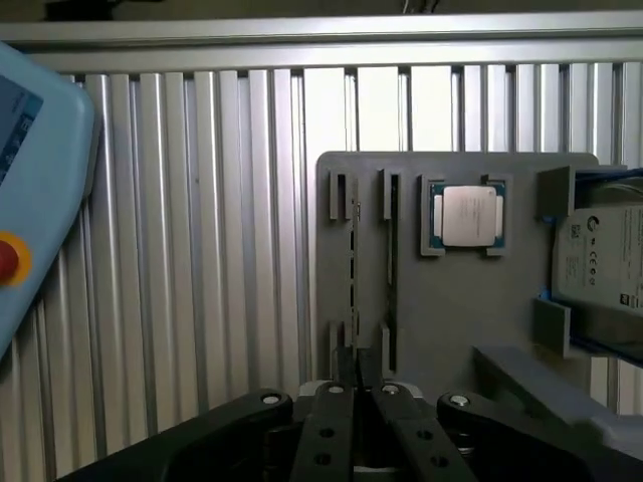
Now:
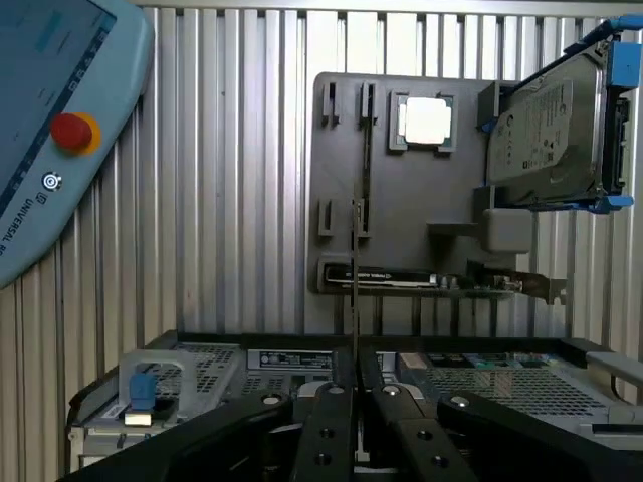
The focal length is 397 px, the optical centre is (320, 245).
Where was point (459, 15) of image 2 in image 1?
[508, 65]
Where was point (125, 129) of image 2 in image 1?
[70, 234]
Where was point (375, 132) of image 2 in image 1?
[401, 231]
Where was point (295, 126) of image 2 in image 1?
[294, 221]
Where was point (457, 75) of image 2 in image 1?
[508, 145]
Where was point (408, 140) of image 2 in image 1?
[446, 242]
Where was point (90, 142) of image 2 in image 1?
[18, 269]
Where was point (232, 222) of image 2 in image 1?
[215, 350]
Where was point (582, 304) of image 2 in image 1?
out of view
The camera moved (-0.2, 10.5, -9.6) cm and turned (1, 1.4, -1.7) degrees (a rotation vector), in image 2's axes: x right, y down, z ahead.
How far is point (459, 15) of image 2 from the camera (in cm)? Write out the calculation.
In image 1: (508, 65)
Lens distortion: small
Without the rotation = (508, 65) rotated by (-1, -1.4, 1.7) degrees = (500, 81)
Shift in y = 81 - 15 = 66 px
Pixels from centre = 81 - 245 = -164 px
Depth = (focal length × move down - pixels from centre × move ahead) / shift = (397 × 10.5 - (-164) × (-9.6)) / 66 = (4168.5 - 1574.4) / 66 = 2594.1 / 66 = 39.3 cm
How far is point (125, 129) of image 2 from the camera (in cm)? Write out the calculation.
In image 1: (70, 234)
Lens distortion: small
Without the rotation = (70, 234) rotated by (-1, -1.4, 1.7) degrees = (57, 233)
Shift in y = 233 - 129 = 104 px
Pixels from centre = 233 - 245 = -12 px
Depth = (focal length × move down - pixels from centre × move ahead) / shift = (397 × 10.5 - (-12) × (-9.6)) / 104 = (4168.5 - 115.2) / 104 = 4053.3 / 104 = 39.0 cm
